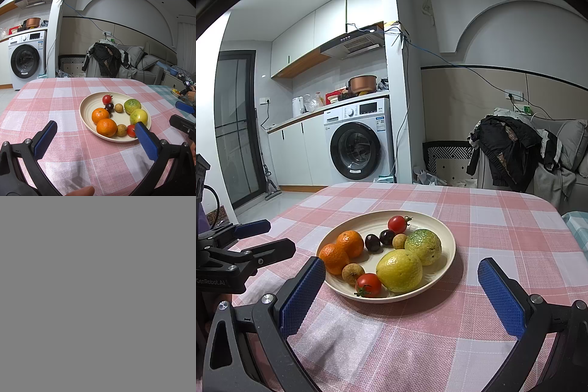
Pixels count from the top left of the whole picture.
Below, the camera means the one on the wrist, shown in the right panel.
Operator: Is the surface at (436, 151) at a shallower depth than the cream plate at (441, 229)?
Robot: No
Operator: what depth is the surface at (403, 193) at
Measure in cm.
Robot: 50.8 cm
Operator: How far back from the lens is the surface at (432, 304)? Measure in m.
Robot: 0.189 m
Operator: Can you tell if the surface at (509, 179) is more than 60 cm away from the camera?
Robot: Yes
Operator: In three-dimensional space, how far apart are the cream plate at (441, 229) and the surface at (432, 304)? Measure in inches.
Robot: 5.2 in
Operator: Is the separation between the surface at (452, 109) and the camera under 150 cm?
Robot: No
